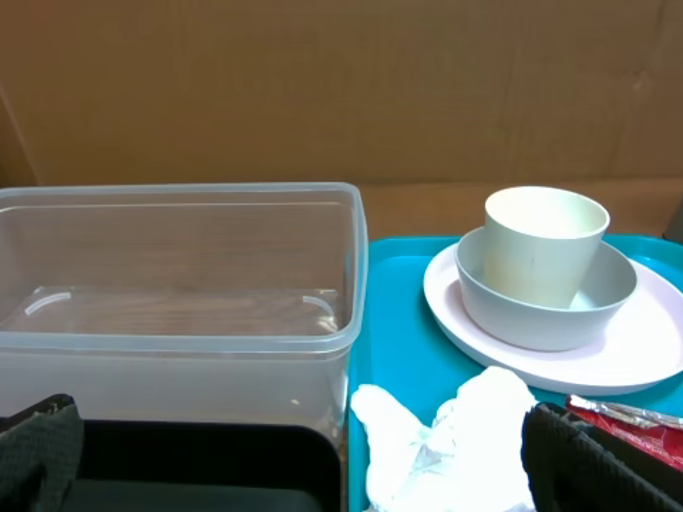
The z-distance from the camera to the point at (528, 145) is 595 mm.
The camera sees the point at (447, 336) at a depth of 354 mm.
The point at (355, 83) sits 555 mm from the camera.
